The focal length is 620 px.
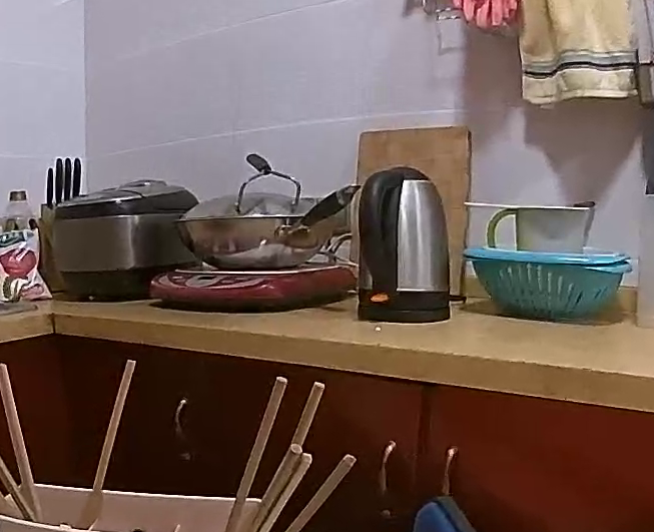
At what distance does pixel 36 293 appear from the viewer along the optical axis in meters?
1.258

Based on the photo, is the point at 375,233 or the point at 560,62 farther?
the point at 560,62

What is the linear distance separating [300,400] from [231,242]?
390 mm

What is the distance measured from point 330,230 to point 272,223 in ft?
0.467

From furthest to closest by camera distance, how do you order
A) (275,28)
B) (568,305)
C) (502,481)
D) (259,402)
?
(275,28)
(568,305)
(259,402)
(502,481)

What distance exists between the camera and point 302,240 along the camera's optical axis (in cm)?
111.6

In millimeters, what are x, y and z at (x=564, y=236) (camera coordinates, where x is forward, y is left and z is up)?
(998, -408, 59)

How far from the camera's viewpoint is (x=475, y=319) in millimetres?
965

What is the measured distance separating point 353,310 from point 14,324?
59.9cm

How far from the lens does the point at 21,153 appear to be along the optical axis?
1612 mm

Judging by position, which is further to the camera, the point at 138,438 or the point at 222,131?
the point at 222,131

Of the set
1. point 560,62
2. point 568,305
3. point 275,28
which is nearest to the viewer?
point 568,305

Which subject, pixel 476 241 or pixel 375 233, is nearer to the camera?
pixel 375 233

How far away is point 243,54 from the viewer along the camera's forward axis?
4.975ft

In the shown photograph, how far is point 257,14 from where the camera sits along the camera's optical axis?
58.64 inches

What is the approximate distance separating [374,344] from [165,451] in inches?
16.92

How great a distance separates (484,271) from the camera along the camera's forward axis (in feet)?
3.311

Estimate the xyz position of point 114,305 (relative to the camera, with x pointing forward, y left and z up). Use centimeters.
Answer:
(111.6, 40.1, -7.1)

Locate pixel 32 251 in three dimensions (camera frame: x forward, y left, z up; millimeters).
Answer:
(1300, 671, 45)

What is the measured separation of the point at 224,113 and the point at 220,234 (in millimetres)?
576

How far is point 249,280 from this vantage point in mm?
1034

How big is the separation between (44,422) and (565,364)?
35.91 inches

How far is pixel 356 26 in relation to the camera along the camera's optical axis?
1.365m
